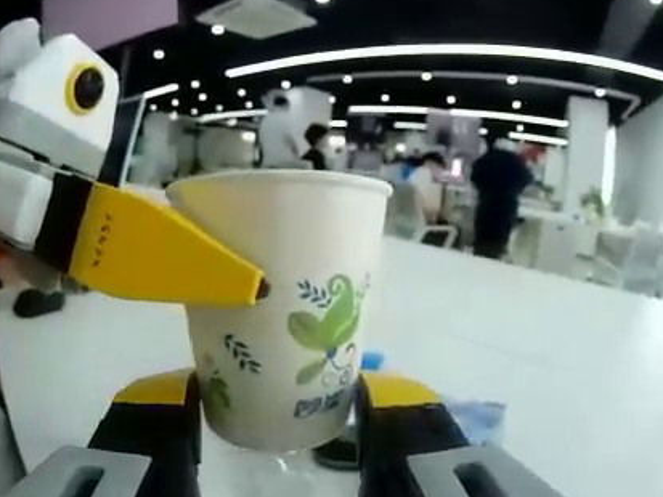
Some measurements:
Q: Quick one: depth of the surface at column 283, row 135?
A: Somewhere near 3675 millimetres.
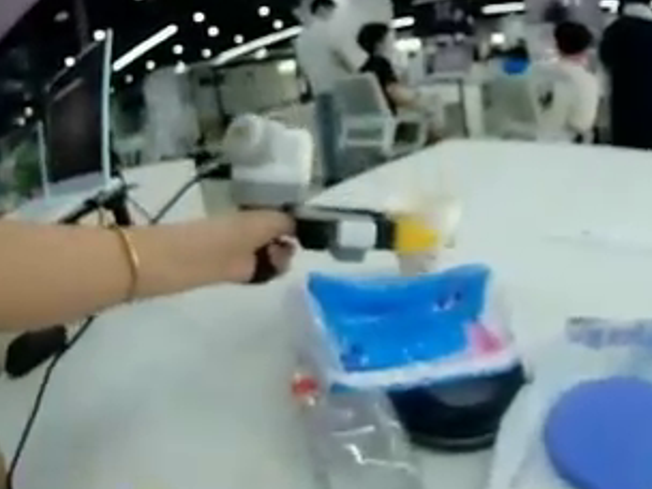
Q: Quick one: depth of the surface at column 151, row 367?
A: Somewhere near 406 millimetres.
